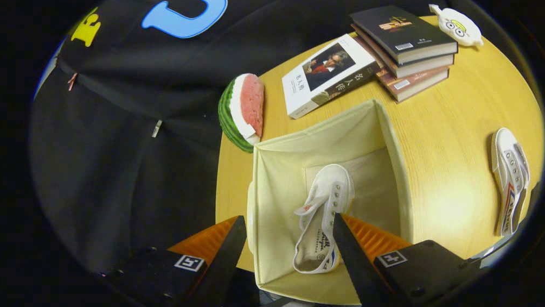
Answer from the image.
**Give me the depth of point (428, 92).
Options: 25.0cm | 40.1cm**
25.0cm

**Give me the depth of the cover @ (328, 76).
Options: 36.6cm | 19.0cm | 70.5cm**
36.6cm

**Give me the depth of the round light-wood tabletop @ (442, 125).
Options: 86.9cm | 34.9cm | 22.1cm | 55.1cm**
22.1cm

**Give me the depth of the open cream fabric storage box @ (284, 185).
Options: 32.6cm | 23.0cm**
32.6cm

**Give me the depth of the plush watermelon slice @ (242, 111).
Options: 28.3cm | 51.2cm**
51.2cm

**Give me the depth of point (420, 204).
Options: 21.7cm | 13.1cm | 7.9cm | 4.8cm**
21.7cm

